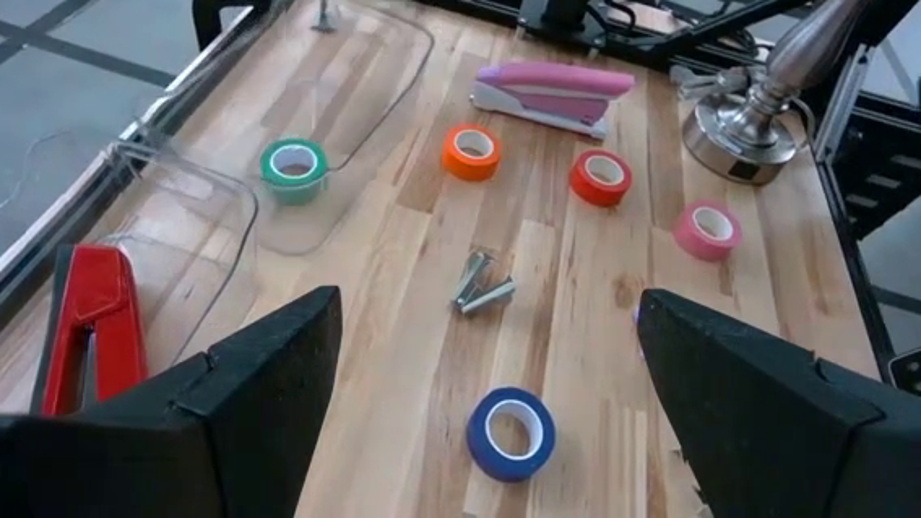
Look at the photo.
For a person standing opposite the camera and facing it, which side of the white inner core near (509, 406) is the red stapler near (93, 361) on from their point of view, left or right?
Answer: right
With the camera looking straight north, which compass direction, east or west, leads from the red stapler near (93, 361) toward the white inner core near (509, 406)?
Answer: east
